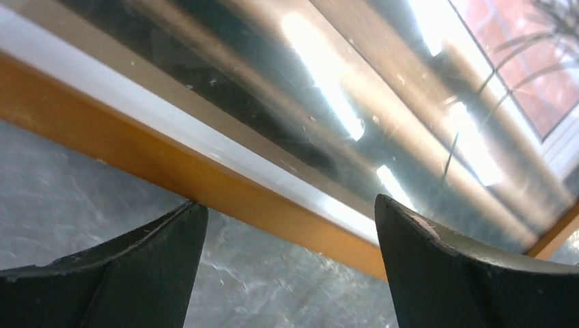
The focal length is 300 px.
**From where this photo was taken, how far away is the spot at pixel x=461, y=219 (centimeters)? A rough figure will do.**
22 cm.

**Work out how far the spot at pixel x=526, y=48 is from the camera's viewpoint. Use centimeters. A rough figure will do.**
17 cm.

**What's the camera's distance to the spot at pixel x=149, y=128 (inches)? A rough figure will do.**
5 in.

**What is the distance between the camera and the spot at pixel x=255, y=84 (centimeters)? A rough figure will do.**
13 cm.

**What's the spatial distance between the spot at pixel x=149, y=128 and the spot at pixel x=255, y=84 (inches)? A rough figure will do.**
2 in.

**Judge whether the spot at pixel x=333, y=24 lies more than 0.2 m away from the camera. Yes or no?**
No.

